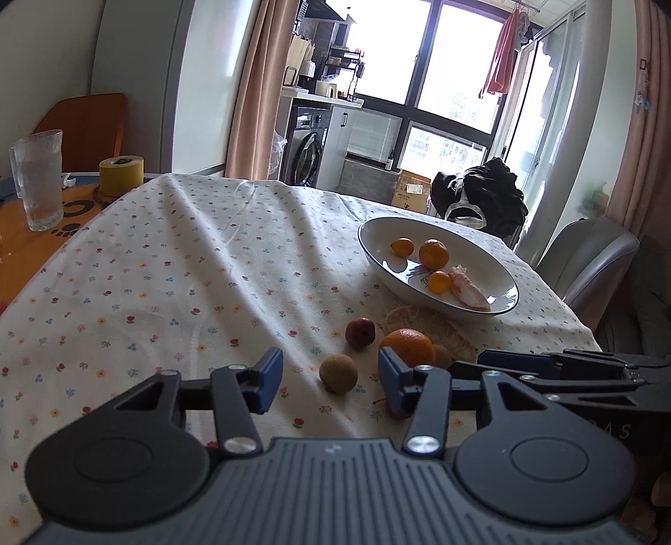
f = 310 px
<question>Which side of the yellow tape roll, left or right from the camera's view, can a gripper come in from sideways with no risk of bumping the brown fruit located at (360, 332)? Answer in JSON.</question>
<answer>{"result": "left"}</answer>
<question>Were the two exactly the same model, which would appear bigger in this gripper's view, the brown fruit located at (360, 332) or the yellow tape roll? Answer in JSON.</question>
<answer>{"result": "the brown fruit"}</answer>
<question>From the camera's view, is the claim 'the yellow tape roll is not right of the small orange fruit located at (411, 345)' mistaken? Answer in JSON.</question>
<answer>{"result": "no"}</answer>
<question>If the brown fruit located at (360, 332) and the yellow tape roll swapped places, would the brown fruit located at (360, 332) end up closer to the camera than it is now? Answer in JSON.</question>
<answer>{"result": "no"}</answer>
